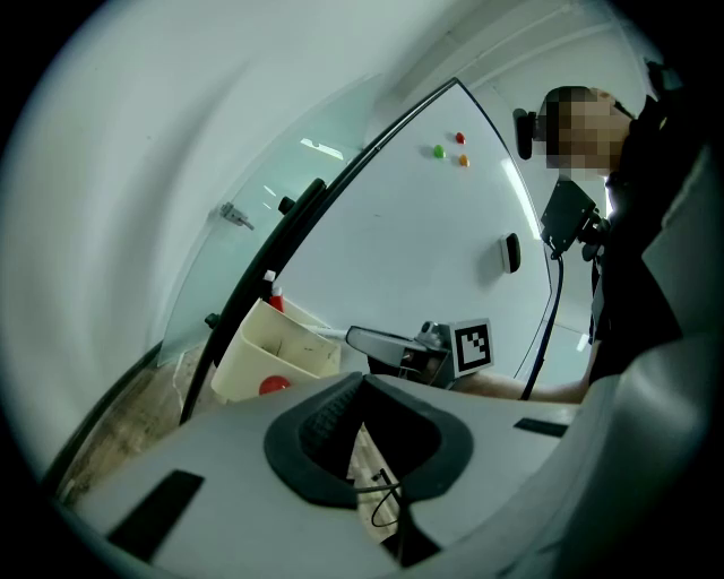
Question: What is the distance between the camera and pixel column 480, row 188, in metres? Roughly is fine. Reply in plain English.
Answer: Relative to the camera, pixel column 480, row 188 sits at a depth of 0.33 metres.

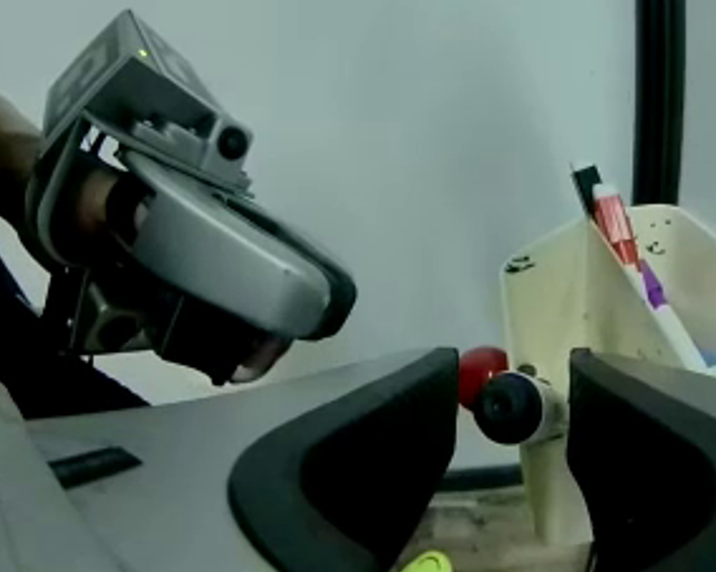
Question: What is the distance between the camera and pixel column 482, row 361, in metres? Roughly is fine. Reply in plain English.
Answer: Relative to the camera, pixel column 482, row 361 sits at a depth of 0.17 metres.

